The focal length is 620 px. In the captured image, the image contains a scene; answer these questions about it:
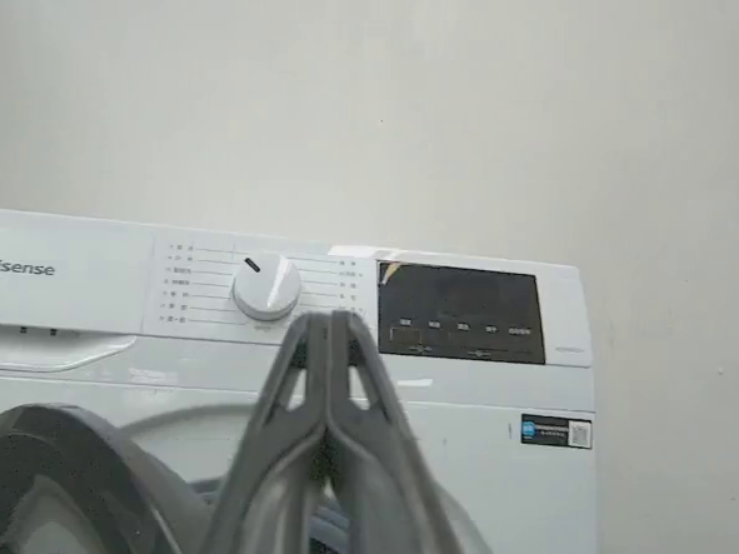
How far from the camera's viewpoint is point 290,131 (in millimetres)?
1037

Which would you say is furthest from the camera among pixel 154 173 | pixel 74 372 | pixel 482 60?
pixel 482 60

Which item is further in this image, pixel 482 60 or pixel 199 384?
pixel 482 60

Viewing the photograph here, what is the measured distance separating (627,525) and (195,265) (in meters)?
0.92

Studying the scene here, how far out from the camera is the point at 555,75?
113.2cm

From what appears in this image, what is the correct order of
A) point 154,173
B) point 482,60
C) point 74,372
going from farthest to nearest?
point 482,60
point 154,173
point 74,372

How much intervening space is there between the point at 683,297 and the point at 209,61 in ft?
3.07

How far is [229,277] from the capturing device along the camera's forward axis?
1.759 ft

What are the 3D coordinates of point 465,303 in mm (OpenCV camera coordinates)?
(82, 24, 537)

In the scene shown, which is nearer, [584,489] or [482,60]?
[584,489]

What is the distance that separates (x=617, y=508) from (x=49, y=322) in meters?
0.97

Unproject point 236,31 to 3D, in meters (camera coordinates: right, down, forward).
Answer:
(-0.233, -0.423, 1.053)

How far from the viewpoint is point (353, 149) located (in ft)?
3.41

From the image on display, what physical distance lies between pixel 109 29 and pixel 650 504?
4.097 ft

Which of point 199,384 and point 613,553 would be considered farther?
point 613,553

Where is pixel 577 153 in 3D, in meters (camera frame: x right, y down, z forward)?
(0.365, -0.219, 1.107)

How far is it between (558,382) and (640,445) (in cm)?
68.5

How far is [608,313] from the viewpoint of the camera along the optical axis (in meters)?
1.08

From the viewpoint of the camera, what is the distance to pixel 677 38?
1.17 m

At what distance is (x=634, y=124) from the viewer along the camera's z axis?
1.13 metres

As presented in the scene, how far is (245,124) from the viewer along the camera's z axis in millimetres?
1030

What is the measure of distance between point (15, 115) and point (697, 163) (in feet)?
3.88

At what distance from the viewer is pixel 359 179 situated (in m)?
1.03
